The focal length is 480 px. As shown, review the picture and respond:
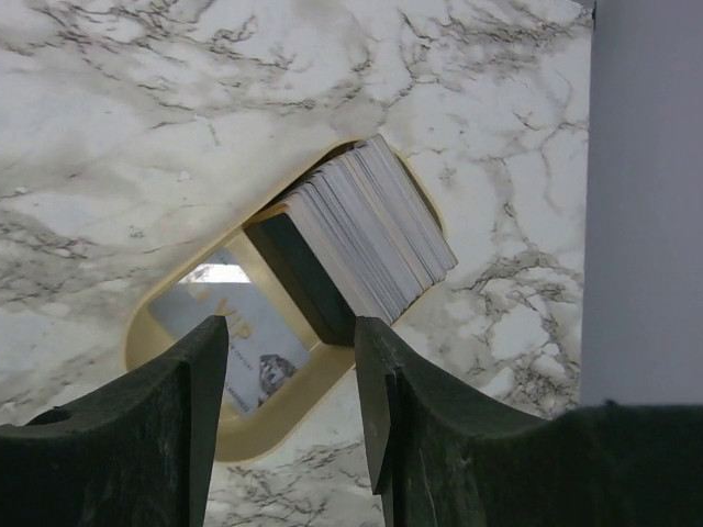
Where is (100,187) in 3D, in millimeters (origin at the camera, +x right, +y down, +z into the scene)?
(-130, -40, 237)

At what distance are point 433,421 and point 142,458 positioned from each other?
44mm

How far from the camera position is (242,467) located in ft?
0.893

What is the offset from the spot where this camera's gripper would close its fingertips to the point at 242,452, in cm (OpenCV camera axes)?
(-4.1, 8.3, 10.4)

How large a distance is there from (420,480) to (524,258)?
33.4cm

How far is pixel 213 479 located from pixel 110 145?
193 millimetres

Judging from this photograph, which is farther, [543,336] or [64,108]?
[543,336]

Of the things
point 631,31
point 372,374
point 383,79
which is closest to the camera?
point 372,374

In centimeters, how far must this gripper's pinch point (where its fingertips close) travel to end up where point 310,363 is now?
14.1

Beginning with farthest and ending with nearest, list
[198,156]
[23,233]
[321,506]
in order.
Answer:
[321,506] > [198,156] > [23,233]

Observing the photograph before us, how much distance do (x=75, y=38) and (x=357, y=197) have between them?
165 millimetres

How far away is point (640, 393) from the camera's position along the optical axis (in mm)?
397

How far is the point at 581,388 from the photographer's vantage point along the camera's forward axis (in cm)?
41.4

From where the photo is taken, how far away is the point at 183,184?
0.257m

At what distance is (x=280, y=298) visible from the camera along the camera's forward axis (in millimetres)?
278

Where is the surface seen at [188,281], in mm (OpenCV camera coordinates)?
(-90, 10, 256)

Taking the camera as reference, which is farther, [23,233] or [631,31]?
[631,31]

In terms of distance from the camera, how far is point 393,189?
25.1 centimetres

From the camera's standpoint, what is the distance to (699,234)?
367 mm

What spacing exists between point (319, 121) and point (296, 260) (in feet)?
0.330

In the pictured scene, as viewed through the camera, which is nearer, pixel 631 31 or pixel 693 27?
pixel 693 27

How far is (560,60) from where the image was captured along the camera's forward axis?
15.73 inches

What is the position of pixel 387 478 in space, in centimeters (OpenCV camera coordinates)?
(0.7, 4.3, 9.6)

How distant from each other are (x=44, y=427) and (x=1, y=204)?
20.6 cm

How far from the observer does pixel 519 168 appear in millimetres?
377

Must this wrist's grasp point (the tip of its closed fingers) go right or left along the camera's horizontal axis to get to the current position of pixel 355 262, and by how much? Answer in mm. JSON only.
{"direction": "right", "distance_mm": 20}

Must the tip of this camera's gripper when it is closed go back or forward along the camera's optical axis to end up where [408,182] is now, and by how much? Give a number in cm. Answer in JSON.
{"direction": "forward", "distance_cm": 10.8}
